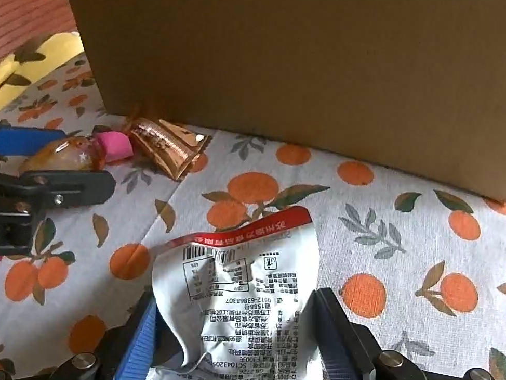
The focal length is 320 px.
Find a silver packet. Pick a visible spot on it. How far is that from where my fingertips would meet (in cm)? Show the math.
Where the fingertips would meet: pixel (238, 304), depth ≈ 12.9 cm
Silver packet: pixel (244, 314), depth ≈ 10.0 cm
Ahead = object depth - fingertip depth = 10.0 - 12.9 = -2.9 cm
Right of the fingertips ≈ 0.2 cm
Down from the fingertips ≈ -0.5 cm
Straight-line distance = sqrt(ahead^2 + right^2 + down^2) = sqrt((-2.9)^2 + 0.2^2 + (-0.5)^2) = 2.9 cm
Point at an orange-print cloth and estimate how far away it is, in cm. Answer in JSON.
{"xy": [426, 247], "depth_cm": 13.5}
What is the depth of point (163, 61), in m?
0.178
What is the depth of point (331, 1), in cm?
11.3
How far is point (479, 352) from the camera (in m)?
0.098
